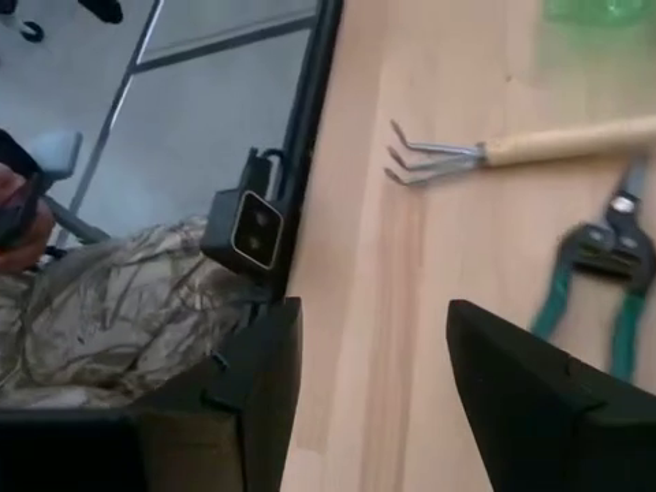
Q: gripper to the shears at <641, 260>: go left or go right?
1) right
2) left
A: 1)
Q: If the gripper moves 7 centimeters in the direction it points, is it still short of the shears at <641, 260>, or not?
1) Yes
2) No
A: 1)
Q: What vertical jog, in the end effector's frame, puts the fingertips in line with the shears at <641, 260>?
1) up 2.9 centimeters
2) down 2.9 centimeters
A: 2)
